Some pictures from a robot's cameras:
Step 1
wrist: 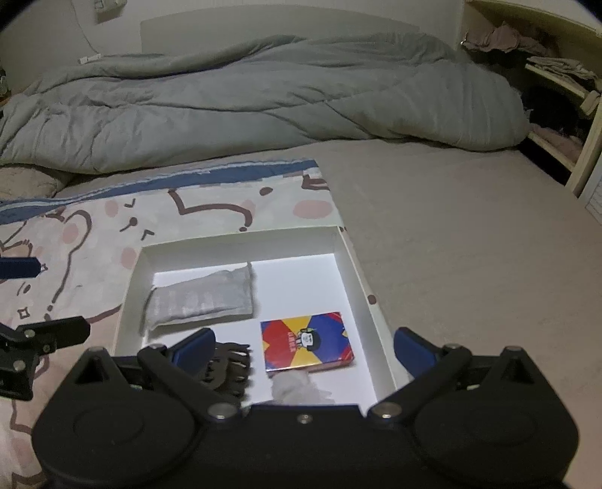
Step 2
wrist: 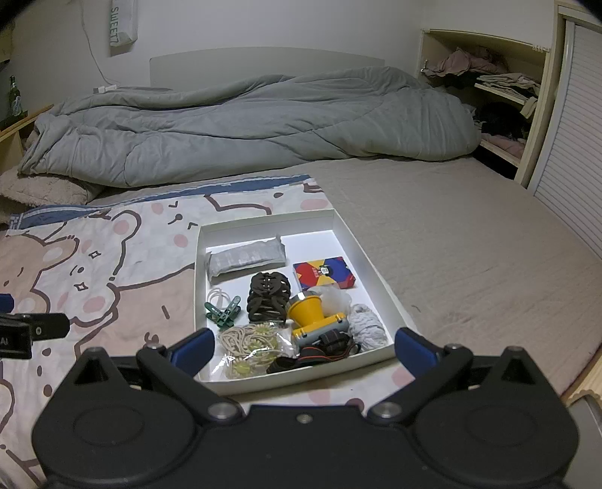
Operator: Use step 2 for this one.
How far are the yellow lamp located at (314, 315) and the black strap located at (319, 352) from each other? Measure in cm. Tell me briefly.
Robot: Approximately 5.8 cm.
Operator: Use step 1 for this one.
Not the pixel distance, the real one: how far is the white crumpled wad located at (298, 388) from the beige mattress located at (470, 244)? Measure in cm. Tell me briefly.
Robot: roughly 39.4 cm
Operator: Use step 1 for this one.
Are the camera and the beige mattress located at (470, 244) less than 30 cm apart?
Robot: no
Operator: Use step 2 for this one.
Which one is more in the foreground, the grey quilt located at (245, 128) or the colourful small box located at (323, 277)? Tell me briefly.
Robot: The colourful small box, it seems.
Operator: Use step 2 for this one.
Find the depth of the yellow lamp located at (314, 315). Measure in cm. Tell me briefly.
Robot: About 35.8 cm from the camera.
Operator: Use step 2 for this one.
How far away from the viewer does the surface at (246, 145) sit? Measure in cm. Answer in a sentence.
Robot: I'd say 80.0 cm.
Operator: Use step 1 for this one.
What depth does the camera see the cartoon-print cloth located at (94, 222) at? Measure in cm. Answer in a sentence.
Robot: I'd estimate 40.5 cm.
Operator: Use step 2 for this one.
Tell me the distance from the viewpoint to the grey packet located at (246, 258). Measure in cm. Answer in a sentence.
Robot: It's about 47.4 cm away.
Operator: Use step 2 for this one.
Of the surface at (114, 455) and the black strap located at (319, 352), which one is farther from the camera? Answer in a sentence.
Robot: The black strap located at (319, 352) is farther.
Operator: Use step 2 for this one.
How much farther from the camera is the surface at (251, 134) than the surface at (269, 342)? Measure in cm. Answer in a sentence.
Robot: The surface at (251, 134) is farther by 45.9 cm.
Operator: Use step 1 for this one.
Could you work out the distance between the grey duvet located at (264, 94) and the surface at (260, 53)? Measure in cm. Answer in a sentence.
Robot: My estimate is 35.0 cm.
